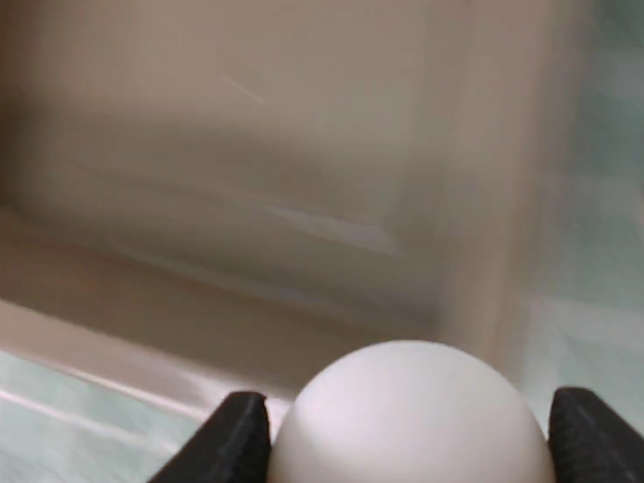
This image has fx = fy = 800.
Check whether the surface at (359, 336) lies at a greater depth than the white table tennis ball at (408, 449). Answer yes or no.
yes
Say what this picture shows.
A pale, rounded object sits between two dark gripper fingers, with a blurry brown box-like or tray-like item on a light greenish surface behind it.
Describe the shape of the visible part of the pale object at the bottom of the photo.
It has a smooth, rounded, dome-like shape.
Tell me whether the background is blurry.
Yes, it is blurry.
